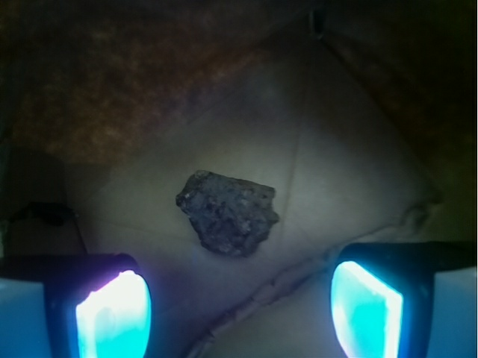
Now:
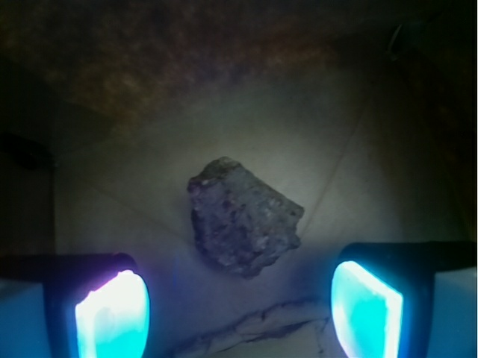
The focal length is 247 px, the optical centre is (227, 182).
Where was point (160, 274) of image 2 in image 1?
[182, 274]
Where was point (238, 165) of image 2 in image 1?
[209, 173]
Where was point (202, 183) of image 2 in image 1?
[185, 196]
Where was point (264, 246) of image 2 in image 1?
[249, 228]
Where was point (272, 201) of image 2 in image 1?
[245, 192]
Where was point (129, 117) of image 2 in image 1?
[120, 159]
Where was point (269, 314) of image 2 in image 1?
[277, 280]
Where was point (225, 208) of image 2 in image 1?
[209, 209]
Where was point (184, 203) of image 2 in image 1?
[184, 213]
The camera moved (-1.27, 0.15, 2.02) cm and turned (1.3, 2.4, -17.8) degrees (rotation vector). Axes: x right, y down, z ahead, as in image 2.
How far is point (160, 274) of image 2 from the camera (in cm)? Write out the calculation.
In image 1: (182, 274)
Lens distortion: small
With the camera's turn undone = (182, 274) rotated by (-1.3, -2.4, 17.8) degrees = (144, 261)
Disparity in x = 144 - 160 = -16 px
Pixels from centre = 144 - 227 = -83 px
Depth = (focal length * move right - pixels from centre * move ahead) / disparity = (247 * (-1.27) - (-83) * 2.02) / (-16) = (-313.69 - (-167.66)) / (-16) = -146.03 / (-16) = 9.1 cm
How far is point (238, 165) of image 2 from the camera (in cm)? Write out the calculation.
In image 1: (209, 173)
Lens distortion: small
With the camera's turn undone = (209, 173) rotated by (-1.3, -2.4, 17.8) degrees = (202, 172)
Disparity in x = 202 - 238 = -36 px
Pixels from centre = 202 - 227 = -25 px
Depth = (focal length * move right - pixels from centre * move ahead) / disparity = (247 * (-1.27) - (-25) * 2.02) / (-36) = (-313.69 - (-50.5)) / (-36) = -263.19 / (-36) = 7.3 cm
